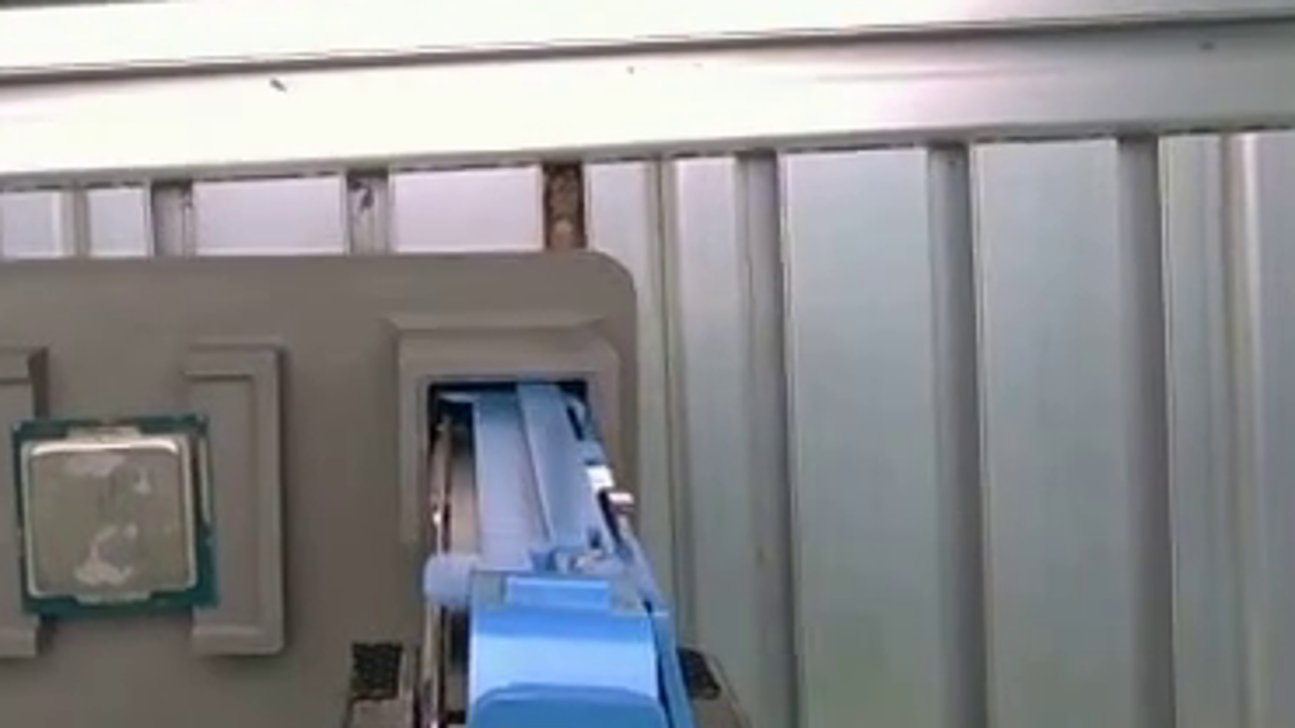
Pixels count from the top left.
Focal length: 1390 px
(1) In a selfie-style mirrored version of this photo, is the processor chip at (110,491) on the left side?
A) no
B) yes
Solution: A
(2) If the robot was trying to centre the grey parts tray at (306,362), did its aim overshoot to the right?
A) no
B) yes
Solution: B
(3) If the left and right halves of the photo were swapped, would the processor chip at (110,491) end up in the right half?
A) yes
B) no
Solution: A
